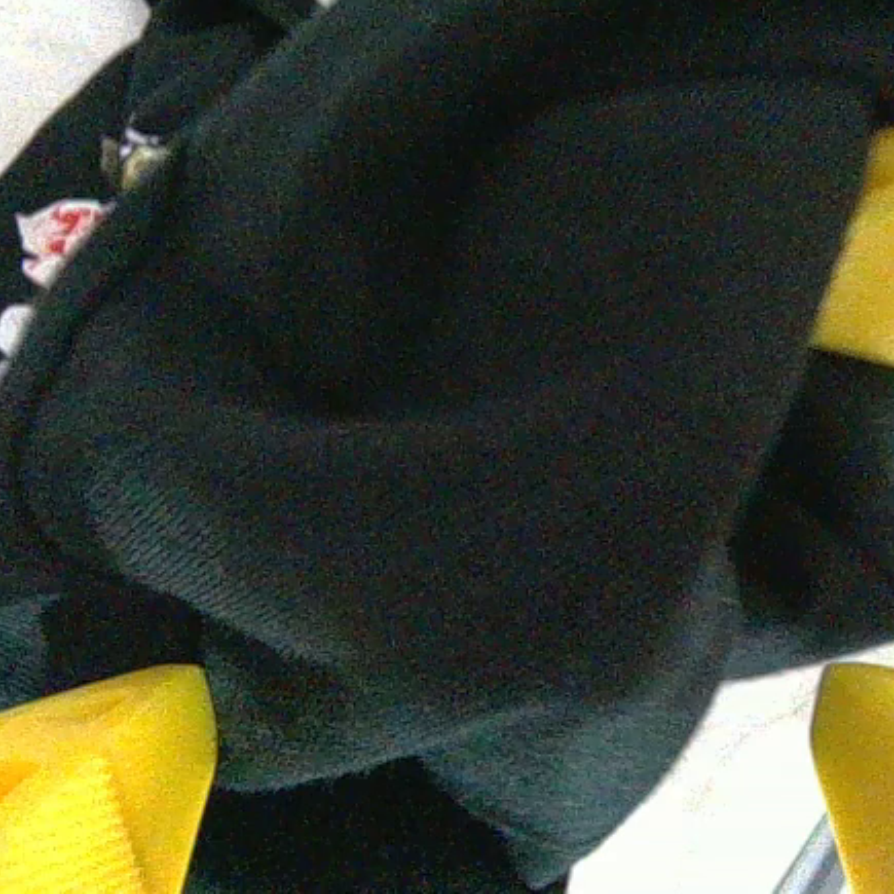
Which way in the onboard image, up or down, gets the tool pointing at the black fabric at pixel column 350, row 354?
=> up
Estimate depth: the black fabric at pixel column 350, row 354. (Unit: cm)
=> 8.7 cm
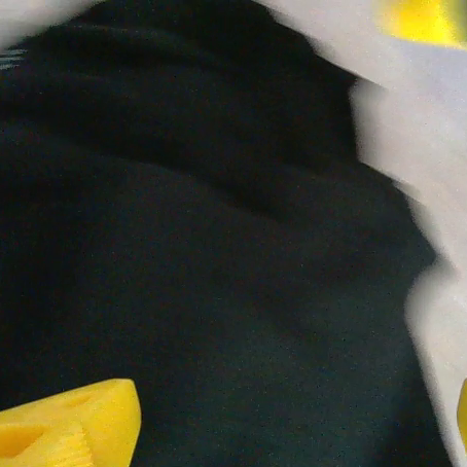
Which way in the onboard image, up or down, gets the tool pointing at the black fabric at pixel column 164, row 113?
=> up
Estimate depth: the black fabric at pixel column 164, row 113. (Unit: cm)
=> 20.3 cm
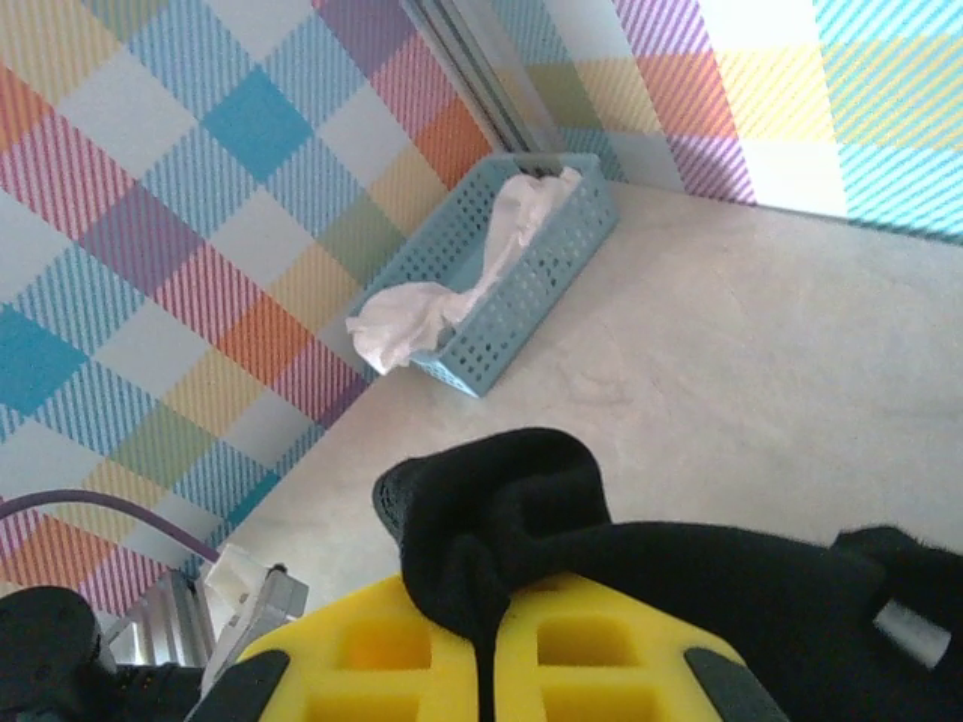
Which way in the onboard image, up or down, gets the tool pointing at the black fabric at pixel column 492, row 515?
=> up
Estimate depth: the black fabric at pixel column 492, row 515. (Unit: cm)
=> 8.4 cm
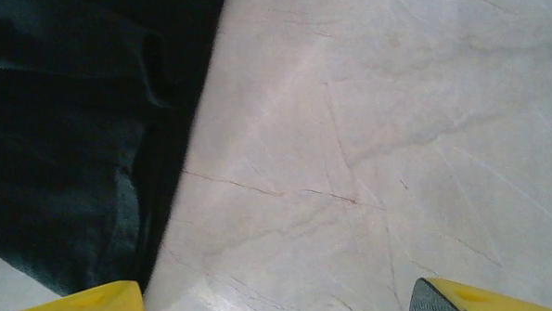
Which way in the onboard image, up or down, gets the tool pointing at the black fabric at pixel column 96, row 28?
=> up
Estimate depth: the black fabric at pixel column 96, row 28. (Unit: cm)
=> 23.6 cm
